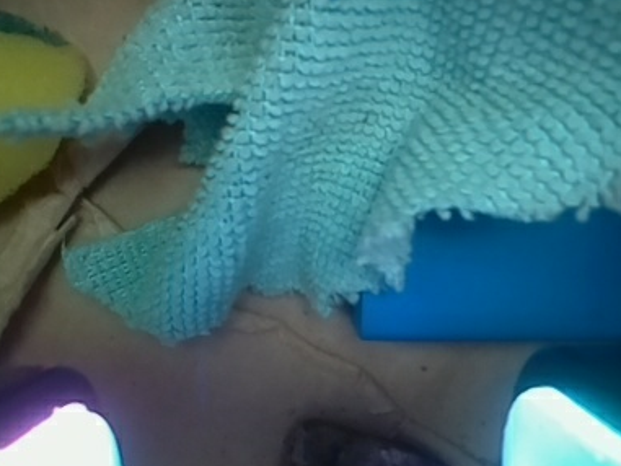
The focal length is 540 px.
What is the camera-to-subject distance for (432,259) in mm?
89

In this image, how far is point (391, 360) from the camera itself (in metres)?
0.107

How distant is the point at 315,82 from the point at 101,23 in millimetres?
45

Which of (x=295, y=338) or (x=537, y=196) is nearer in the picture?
(x=537, y=196)

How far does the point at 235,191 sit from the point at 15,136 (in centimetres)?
2.9

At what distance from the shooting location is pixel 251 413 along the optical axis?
0.350ft

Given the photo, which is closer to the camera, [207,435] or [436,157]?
[436,157]

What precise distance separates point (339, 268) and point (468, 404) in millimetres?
44

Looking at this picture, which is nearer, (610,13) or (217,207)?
(610,13)

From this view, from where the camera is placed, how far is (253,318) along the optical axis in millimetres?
103

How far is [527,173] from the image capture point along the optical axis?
0.203 feet

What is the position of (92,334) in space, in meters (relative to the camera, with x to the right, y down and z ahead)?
(-0.041, 0.019, 0.100)

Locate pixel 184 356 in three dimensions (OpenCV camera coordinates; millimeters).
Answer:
(-24, 24, 103)

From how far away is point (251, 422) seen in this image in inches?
4.20

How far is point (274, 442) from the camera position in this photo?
0.108 meters

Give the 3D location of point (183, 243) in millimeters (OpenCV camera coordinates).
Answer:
(-19, 2, 82)

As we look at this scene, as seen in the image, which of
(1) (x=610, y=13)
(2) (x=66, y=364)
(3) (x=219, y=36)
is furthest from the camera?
(2) (x=66, y=364)

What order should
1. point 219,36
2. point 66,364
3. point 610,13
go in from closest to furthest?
point 610,13 < point 219,36 < point 66,364

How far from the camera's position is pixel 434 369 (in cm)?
10.8

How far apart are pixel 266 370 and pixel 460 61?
0.067m

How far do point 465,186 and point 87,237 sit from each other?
67 mm

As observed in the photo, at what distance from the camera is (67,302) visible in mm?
99

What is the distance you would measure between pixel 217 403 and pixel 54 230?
0.045 metres
